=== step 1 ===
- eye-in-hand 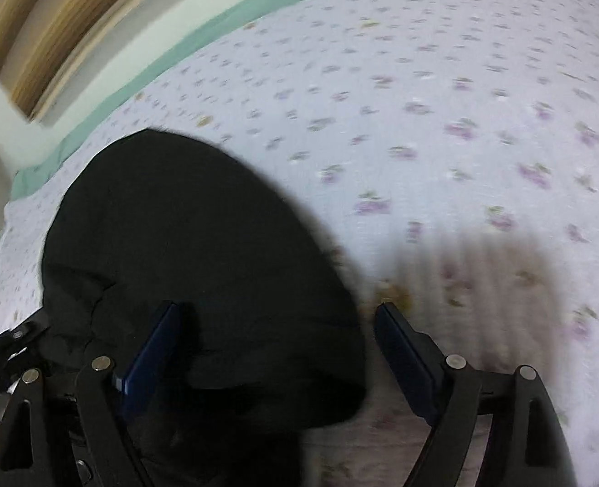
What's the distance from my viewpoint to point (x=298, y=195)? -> Roughly 135 mm from the viewpoint.
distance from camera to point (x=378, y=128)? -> 135 mm.
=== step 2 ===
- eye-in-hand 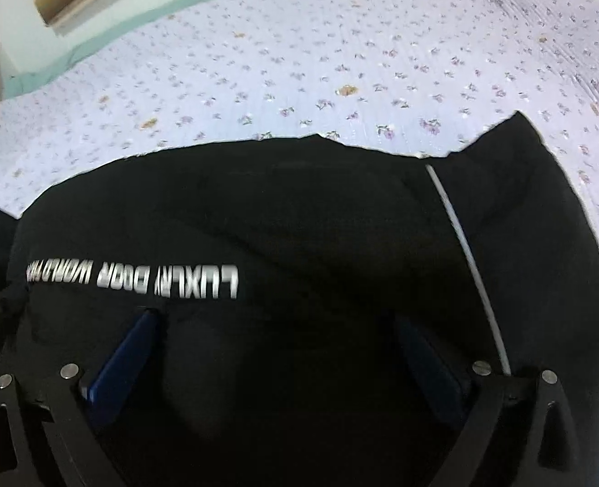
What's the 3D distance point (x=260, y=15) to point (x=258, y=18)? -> Estimated: 18 mm.
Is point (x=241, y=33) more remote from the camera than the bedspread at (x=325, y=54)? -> Yes.
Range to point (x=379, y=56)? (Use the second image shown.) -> About 261 mm.
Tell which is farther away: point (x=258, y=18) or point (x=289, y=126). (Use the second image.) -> Point (x=258, y=18) is the more distant one.
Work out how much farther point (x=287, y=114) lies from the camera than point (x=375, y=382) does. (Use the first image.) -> Depth difference is 90 mm.
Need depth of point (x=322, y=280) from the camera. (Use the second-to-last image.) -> Close to 104 mm.
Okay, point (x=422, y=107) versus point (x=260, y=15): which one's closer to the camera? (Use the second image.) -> Point (x=422, y=107) is closer.
